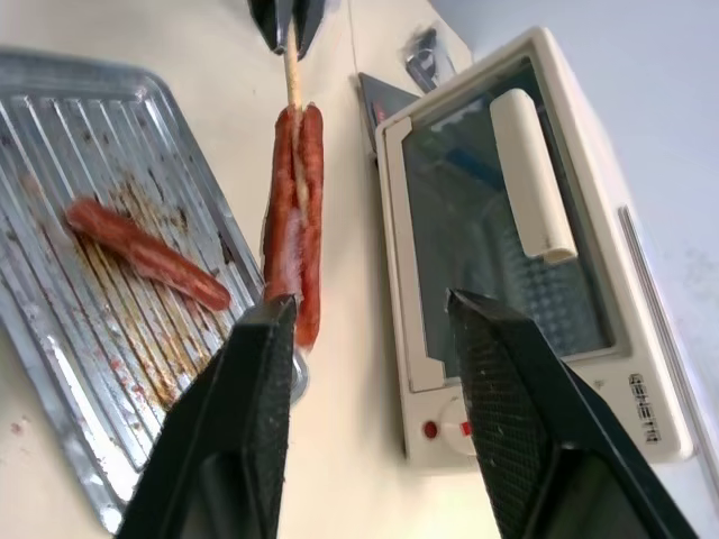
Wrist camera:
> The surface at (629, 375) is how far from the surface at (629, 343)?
about 1.9 cm
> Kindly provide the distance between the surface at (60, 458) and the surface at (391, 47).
about 57.3 cm
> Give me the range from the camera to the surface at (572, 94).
about 31.4 cm
